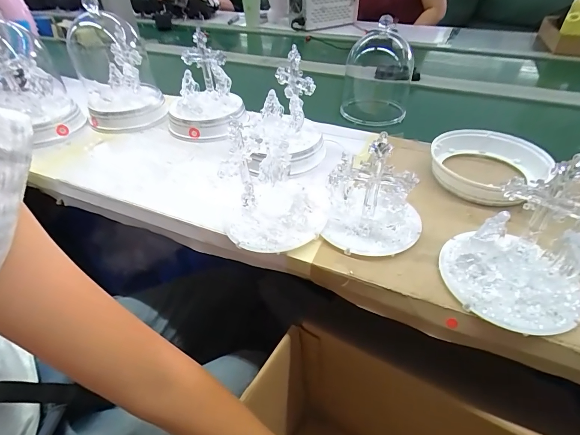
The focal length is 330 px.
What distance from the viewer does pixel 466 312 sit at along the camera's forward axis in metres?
0.32

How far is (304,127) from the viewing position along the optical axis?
55.4cm

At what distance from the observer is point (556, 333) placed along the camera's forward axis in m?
0.29

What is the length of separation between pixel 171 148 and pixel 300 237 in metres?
0.34

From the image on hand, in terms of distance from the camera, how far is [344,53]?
43.77 inches

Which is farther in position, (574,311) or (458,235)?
(458,235)

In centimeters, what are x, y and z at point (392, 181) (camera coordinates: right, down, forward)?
(10.7, -3.7, 34.4)

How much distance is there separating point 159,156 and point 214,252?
247 millimetres

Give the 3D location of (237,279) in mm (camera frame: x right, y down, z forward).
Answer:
(-143, 168, 888)

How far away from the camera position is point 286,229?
1.285 ft

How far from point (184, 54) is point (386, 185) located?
48.0 centimetres

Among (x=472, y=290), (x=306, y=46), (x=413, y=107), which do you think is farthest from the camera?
(x=306, y=46)

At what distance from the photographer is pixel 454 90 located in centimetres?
75.7

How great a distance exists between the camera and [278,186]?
43.9cm

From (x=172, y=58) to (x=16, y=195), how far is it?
997 mm

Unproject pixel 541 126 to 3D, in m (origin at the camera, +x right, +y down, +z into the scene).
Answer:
(0.578, -0.209, 0.756)

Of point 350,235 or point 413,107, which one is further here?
point 413,107

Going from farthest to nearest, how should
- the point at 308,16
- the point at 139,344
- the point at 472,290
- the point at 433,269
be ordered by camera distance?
the point at 308,16
the point at 433,269
the point at 472,290
the point at 139,344

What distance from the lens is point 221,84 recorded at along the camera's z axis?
618 mm

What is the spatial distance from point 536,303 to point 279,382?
32.6cm

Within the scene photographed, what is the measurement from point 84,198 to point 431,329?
0.50 meters

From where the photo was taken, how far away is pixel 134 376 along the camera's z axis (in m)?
0.27
